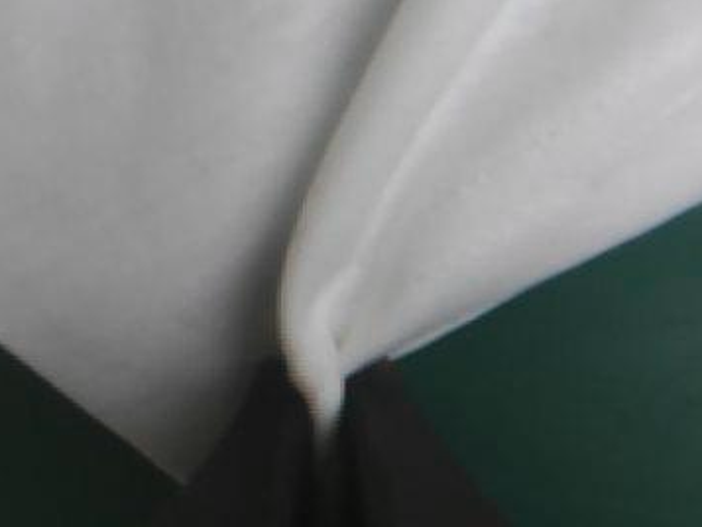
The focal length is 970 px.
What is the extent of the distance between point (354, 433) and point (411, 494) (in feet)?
0.044

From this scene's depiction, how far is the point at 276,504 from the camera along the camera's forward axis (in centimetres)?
8.7

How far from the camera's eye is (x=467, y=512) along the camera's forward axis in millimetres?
86

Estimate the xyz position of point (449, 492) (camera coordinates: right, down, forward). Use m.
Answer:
(0.009, 0.020, 0.089)

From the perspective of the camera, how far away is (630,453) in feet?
0.401

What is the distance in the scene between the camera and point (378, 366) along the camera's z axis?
0.376ft

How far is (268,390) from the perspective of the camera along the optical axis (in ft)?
0.354

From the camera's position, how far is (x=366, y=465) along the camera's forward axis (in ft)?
0.308

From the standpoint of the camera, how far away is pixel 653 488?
124 mm

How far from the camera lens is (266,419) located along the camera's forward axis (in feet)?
0.331

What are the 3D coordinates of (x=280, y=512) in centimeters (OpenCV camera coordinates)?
(-0.6, 2.1, 8.6)

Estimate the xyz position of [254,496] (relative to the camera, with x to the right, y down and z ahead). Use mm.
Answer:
(-9, 20, 87)

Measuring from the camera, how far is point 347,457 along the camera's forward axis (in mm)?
102
